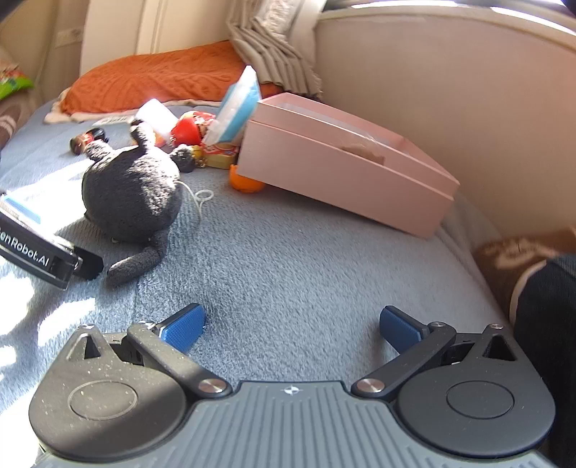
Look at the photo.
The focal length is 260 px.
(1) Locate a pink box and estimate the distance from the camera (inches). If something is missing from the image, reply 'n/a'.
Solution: (346, 169), 9 in
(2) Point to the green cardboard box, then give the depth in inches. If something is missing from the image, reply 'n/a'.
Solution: n/a
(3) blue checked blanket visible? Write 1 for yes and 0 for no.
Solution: 0
